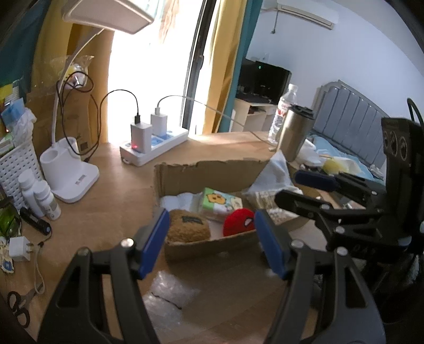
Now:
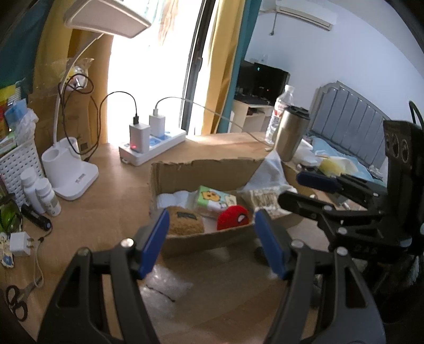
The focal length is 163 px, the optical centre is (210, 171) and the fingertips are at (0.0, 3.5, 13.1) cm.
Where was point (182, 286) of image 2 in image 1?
[189, 292]
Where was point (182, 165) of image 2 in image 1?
[187, 166]
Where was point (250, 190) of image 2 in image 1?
[255, 192]
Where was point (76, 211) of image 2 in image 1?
[76, 214]
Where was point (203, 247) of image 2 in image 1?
[210, 252]
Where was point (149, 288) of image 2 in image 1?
[155, 296]
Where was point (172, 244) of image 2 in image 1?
[178, 250]
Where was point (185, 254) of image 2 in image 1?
[191, 260]
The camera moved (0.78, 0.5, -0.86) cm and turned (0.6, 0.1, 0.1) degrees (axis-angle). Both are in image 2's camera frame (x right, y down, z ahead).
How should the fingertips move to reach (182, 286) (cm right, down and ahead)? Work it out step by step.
Match in image 1: (189, 292)
Lens distortion: too large to triangulate
Depth: about 14.0 cm
Right of the camera: about -3.0 cm
Down from the camera: about 12.2 cm
Offset = (right, down, depth) - fingertips = (-3.0, 12.2, 14.0) - (0.0, 3.5, 13.1) = (-3.0, 8.7, 0.9) cm
If I closed now, would that point be between the fingertips? no
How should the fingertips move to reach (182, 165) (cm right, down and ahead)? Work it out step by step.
Match in image 1: (187, 166)
Lens distortion: small
Without the rotation = (187, 166) rotated by (-0.6, -0.1, -0.1) degrees = (187, 168)
Parallax in x = 187 - 182 = 5 px, too small to triangulate
Depth: about 25.1 cm
Right of the camera = (x - centre x) * depth / focal length = (182 - 210) * 25.1 / 163 = -4.3 cm
Down from the camera = (y - centre y) * depth / focal length = (165 - 171) * 25.1 / 163 = -0.9 cm
Offset = (right, down, depth) - fingertips = (-4.3, -0.9, 25.1) - (0.0, 3.5, 13.1) = (-4.3, -4.4, 12.0) cm
If I closed now, would that point be between the fingertips? no
